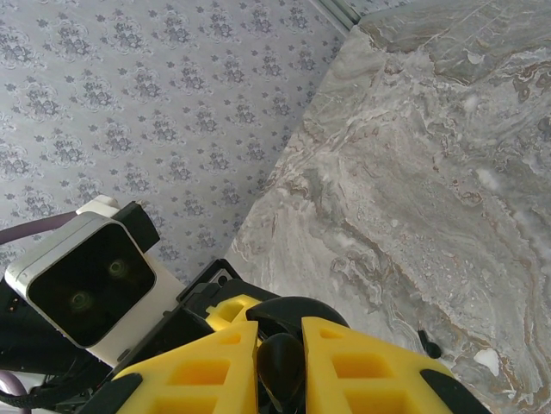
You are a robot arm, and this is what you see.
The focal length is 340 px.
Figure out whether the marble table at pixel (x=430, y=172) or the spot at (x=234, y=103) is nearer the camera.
marble table at pixel (x=430, y=172)
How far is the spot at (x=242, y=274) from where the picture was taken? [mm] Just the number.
658
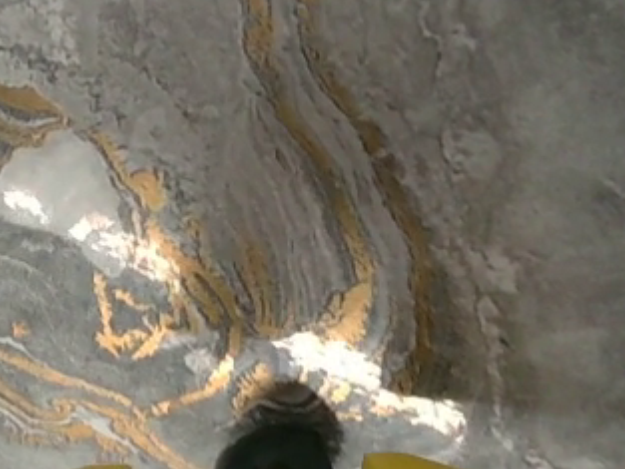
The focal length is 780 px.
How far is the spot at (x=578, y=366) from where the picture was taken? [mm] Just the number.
102
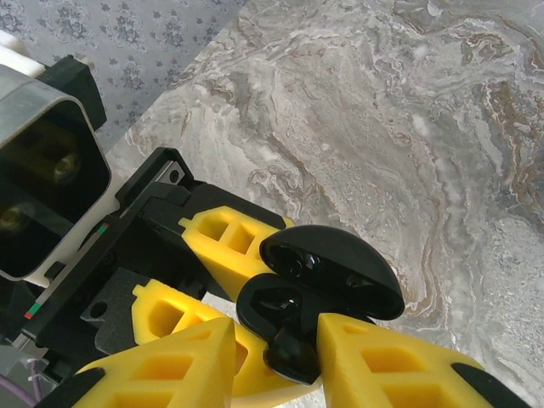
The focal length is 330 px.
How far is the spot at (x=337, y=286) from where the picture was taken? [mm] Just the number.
100
